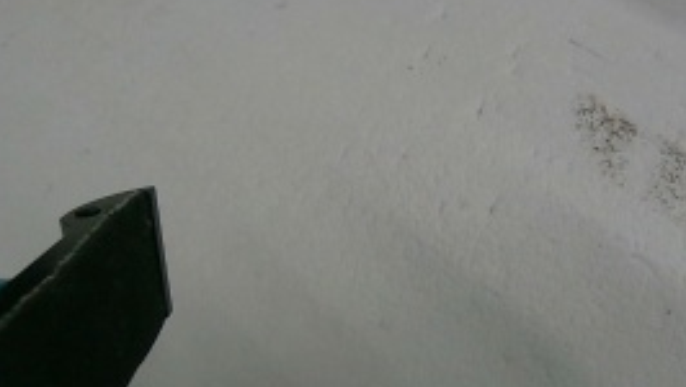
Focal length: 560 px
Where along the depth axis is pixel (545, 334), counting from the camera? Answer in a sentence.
The camera sees pixel (545, 334) at a depth of 13.2 cm.
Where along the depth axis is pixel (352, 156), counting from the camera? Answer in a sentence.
The camera sees pixel (352, 156) at a depth of 16.1 cm.
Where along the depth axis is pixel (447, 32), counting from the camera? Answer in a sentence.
The camera sees pixel (447, 32) at a depth of 18.3 cm.
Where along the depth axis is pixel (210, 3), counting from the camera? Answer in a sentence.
The camera sees pixel (210, 3) at a depth of 19.8 cm.
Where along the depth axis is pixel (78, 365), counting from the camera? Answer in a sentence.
The camera sees pixel (78, 365) at a depth of 7.1 cm.
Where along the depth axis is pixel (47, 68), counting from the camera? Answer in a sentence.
The camera sees pixel (47, 68) at a depth of 18.8 cm.
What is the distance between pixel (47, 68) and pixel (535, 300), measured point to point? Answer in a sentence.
Measured in 3D, the distance from pixel (47, 68) to pixel (535, 300) is 16.8 cm.
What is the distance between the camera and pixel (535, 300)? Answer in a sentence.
Pixel (535, 300) appears at a camera distance of 13.6 cm.
